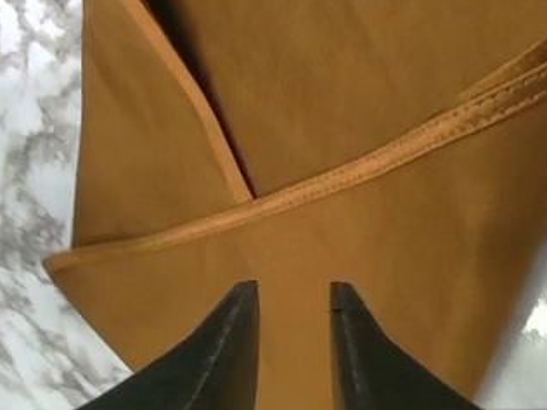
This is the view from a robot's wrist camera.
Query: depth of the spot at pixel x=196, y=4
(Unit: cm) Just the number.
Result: 26.7
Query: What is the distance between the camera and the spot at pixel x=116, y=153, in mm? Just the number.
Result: 325
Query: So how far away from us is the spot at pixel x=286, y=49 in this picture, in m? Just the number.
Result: 0.234
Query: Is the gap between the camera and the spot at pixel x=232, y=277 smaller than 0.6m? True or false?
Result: true
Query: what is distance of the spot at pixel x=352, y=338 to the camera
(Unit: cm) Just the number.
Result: 10.7
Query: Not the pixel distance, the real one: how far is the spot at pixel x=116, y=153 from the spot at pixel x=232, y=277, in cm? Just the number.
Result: 8.9
